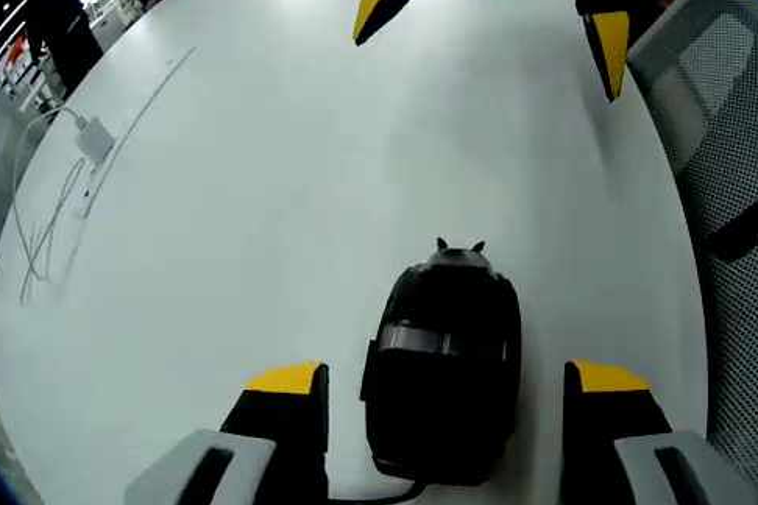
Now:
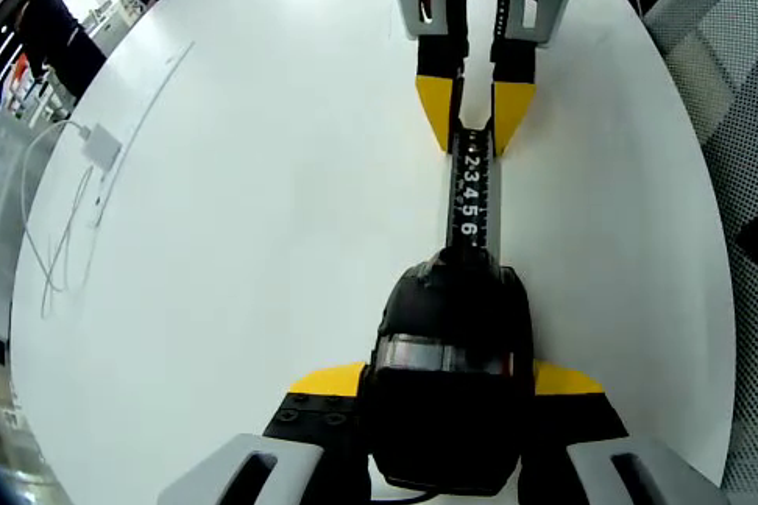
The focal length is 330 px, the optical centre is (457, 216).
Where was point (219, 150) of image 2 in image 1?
[217, 149]
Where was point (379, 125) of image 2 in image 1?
[376, 138]
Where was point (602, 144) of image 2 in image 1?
[582, 166]
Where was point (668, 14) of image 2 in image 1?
[648, 52]
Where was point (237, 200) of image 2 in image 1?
[234, 198]
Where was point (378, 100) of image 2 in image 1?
[376, 115]
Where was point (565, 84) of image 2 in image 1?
[549, 111]
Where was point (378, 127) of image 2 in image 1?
[375, 139]
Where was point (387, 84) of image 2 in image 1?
[385, 101]
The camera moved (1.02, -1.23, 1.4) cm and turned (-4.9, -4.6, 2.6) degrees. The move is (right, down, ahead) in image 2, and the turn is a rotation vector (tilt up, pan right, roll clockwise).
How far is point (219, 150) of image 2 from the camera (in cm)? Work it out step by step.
Same point in image 1: (217, 149)
Lens distortion: too large to triangulate
Depth ≈ 22.3 cm
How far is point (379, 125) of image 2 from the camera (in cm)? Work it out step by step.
Same point in image 1: (376, 138)
Lens distortion: small
Corrected for the turn = (376, 138) rotated by (4.9, 4.6, -2.6) degrees = (398, 112)
Parallax in x = 398 - 379 = 19 px
Pixels from centre = 398 - 457 = -59 px
Depth = (focal length · move right - pixels from centre · move ahead) / parallax = (330 · 1.02 - (-59) · 1.4) / 19 = (336.6 - (-82.6)) / 19 = 419.2 / 19 = 22.1 cm
